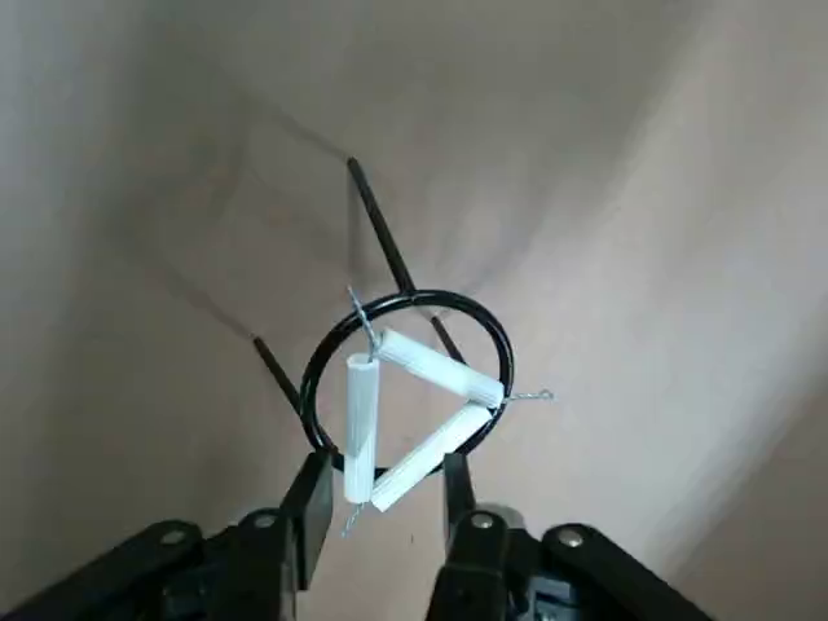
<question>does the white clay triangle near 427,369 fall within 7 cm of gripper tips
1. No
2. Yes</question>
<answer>2</answer>
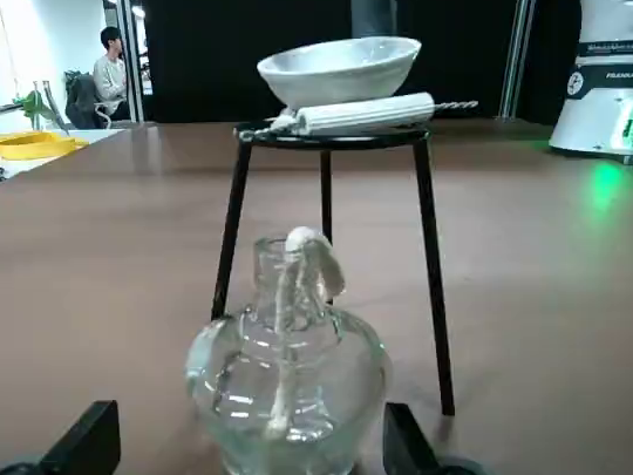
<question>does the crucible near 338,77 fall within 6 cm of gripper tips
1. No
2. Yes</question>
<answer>1</answer>
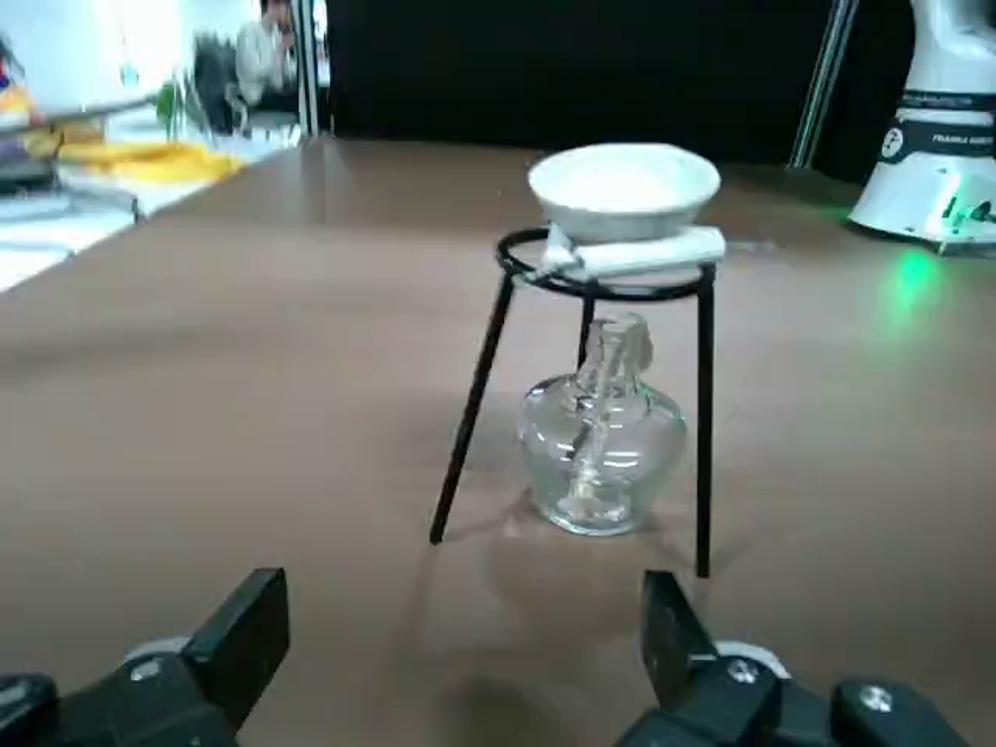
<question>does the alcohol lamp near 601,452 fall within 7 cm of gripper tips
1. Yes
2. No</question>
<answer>2</answer>
